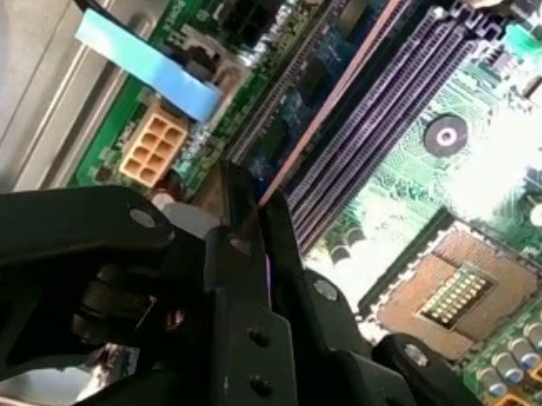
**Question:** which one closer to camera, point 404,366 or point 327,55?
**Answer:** Point 404,366

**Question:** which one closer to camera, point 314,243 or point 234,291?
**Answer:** Point 234,291

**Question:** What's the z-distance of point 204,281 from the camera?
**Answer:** About 10.8 centimetres

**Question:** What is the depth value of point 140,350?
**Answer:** About 11.2 centimetres

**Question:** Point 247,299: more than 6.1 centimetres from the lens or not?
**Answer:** Yes

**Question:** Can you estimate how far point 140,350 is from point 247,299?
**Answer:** About 2.4 centimetres

